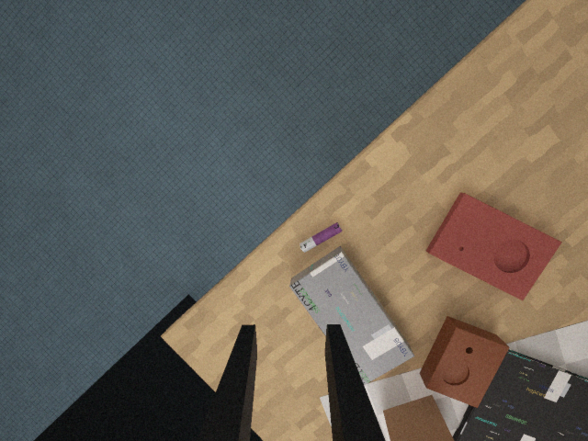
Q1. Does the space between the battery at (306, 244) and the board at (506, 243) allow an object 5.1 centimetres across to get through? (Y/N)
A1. Y

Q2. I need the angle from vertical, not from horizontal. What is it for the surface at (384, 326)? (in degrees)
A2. 90 deg

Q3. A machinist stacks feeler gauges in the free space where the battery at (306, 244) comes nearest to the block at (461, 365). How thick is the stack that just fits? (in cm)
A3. 13.8 centimetres

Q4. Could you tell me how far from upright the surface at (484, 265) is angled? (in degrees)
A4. 90 deg

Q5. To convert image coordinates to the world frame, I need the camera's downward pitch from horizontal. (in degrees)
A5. 80 deg

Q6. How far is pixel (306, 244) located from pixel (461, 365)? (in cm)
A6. 19.0 centimetres

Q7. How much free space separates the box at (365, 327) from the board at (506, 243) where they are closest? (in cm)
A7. 6.7 centimetres

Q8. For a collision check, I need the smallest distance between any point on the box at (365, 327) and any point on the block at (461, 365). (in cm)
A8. 2.4 centimetres

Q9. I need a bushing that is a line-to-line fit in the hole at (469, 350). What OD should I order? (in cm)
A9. 0.7 centimetres

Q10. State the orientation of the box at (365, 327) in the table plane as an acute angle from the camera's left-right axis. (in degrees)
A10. 55 deg

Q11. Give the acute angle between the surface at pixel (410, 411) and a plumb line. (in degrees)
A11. 0 deg

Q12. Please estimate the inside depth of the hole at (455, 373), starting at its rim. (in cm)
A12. 0.3 centimetres

